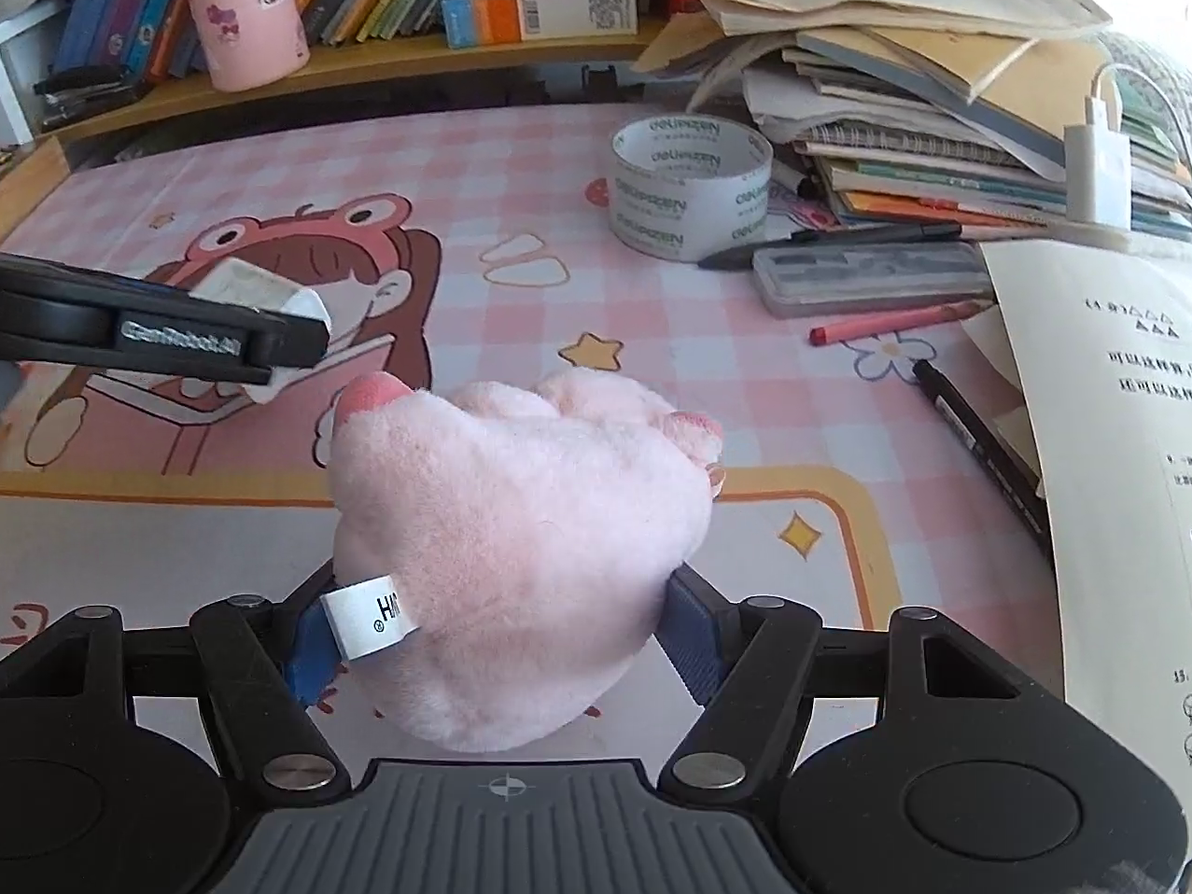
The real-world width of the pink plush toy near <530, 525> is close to 2.5 inches.
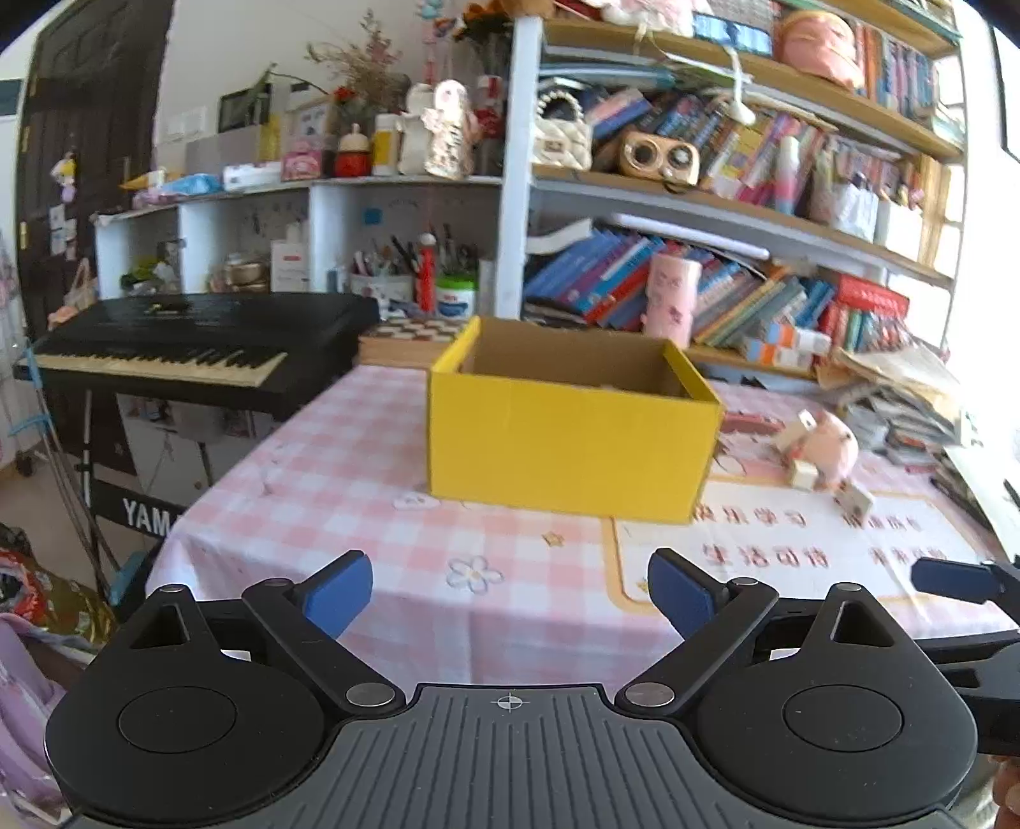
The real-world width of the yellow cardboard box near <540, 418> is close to 9.2 inches.
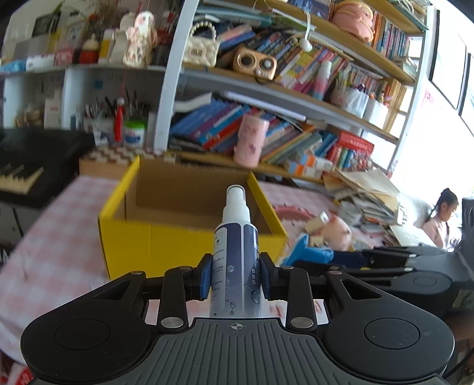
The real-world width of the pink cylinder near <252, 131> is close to 3.3 inches.
